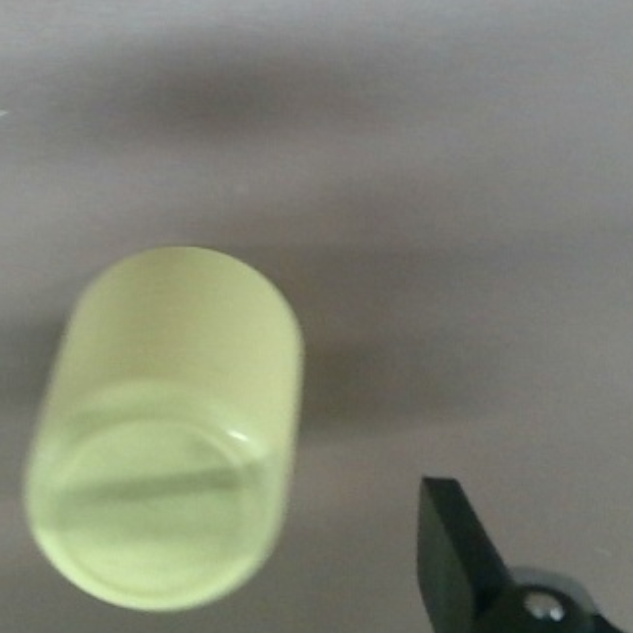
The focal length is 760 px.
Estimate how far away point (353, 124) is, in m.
0.23
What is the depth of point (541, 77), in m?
0.23
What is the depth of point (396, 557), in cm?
26.0
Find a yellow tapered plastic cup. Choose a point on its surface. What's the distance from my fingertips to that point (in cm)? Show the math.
Where the fingertips would meet: at (203, 494), depth ≈ 16.4 cm
Yellow tapered plastic cup: at (159, 465), depth ≈ 16.1 cm
Forward = object depth − fingertip depth = 16.1 − 16.4 = -0.3 cm
Right of the fingertips ≈ -0.9 cm
Down from the fingertips ≈ -0.7 cm
Total distance = √(forward² + right² + down²) = √((-0.3)² + (-0.9)² + (-0.7)²) = 1.2 cm
